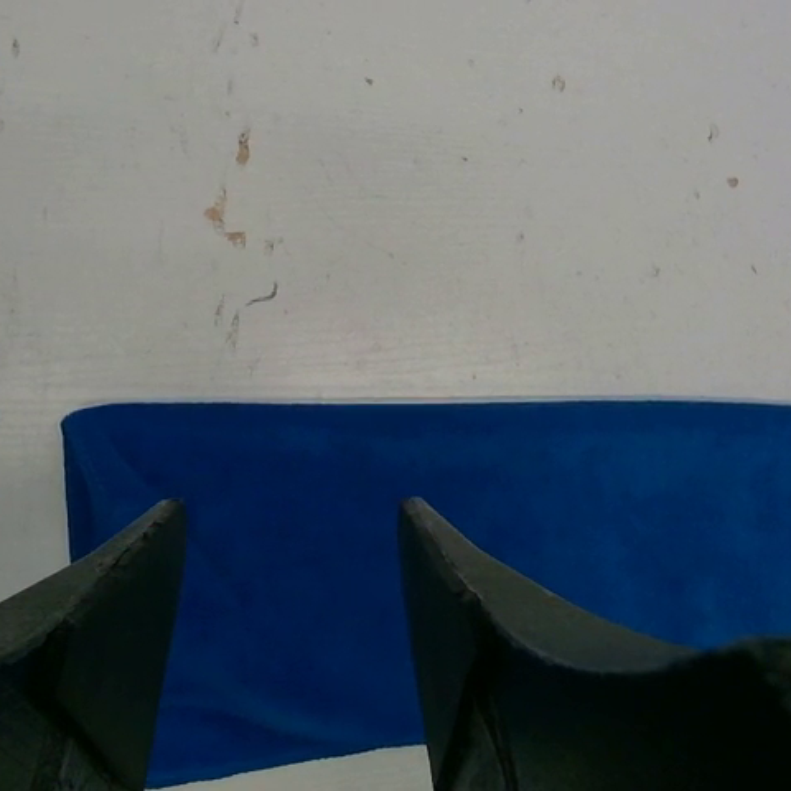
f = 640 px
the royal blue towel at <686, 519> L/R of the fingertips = right
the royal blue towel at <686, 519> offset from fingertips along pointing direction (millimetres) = 81
